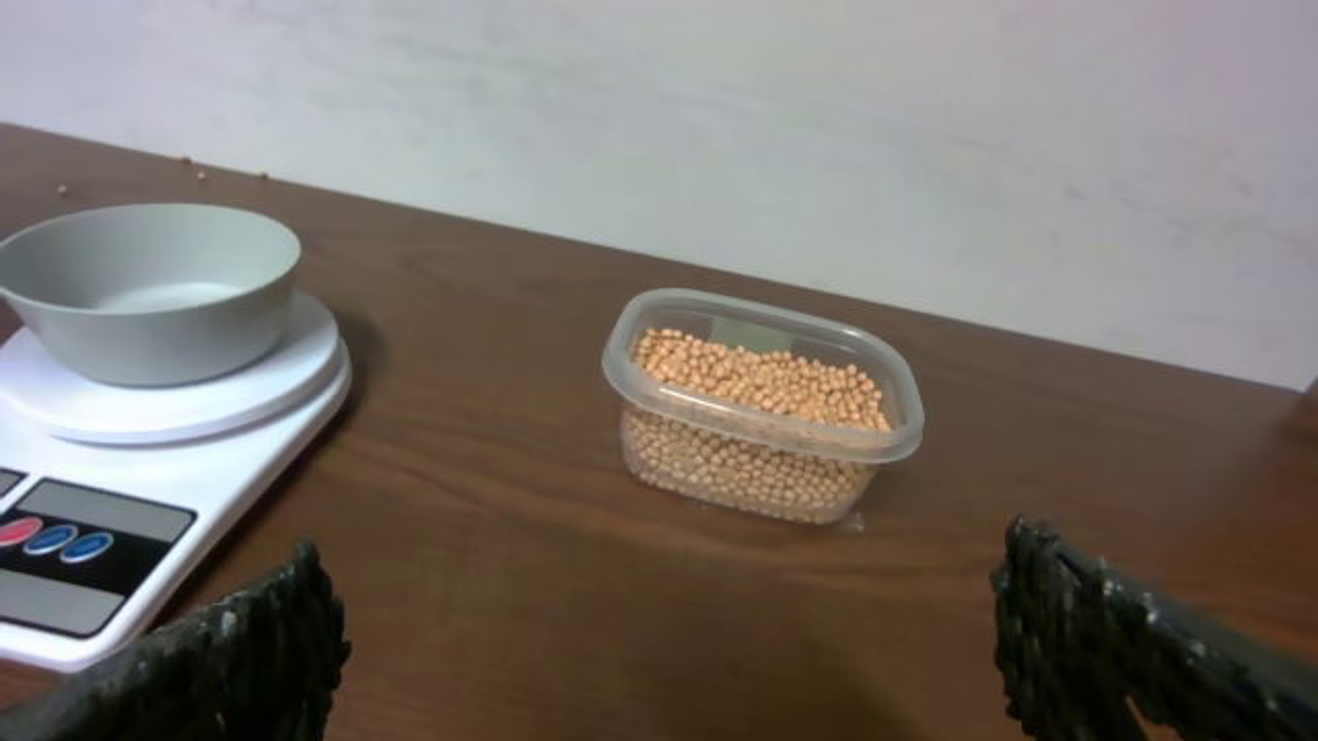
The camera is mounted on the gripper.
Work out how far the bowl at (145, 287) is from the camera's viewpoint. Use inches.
13.8 in

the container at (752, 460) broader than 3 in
yes

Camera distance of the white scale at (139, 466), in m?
0.277 m

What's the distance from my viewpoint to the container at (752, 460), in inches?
12.4 in

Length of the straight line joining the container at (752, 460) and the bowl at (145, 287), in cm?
33.0 cm

